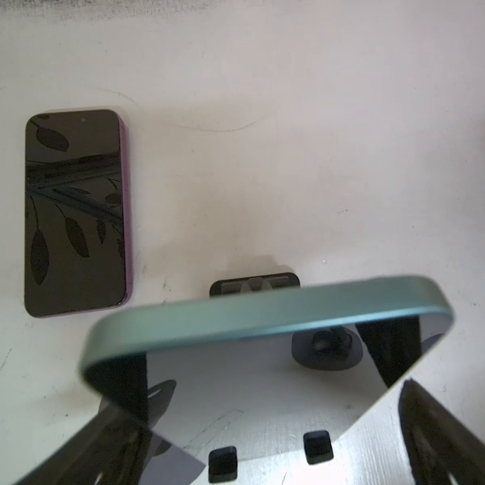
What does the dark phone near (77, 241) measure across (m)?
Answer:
0.073 meters
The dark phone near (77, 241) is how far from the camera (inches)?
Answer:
7.9 inches
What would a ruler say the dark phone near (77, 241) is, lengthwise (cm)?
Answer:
14.7 centimeters
